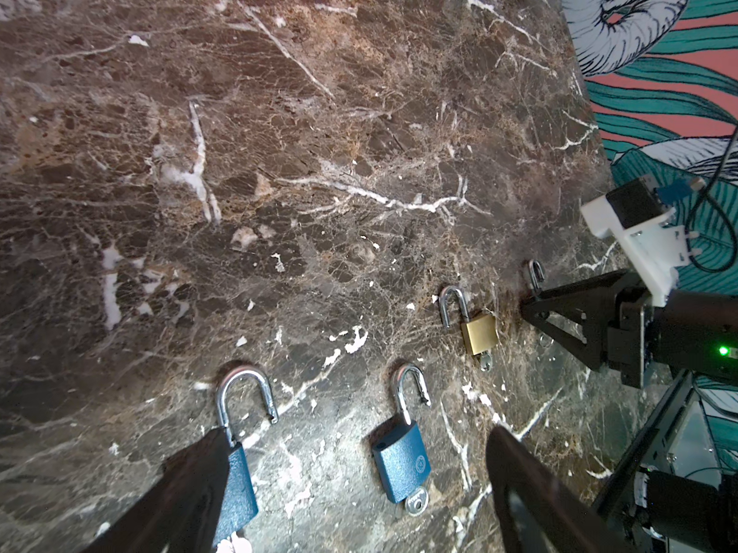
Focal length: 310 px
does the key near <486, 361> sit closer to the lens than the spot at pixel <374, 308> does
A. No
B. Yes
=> A. No
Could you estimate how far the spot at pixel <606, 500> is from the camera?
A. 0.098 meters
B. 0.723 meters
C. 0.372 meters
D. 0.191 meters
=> C. 0.372 meters
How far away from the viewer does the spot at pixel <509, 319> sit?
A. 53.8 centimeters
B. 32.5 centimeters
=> B. 32.5 centimeters
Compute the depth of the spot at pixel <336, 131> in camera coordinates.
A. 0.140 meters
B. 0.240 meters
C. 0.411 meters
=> B. 0.240 meters
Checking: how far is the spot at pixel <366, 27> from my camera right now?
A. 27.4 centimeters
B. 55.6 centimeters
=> A. 27.4 centimeters
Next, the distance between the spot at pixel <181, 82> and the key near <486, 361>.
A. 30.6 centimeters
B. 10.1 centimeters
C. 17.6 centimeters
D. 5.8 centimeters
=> A. 30.6 centimeters
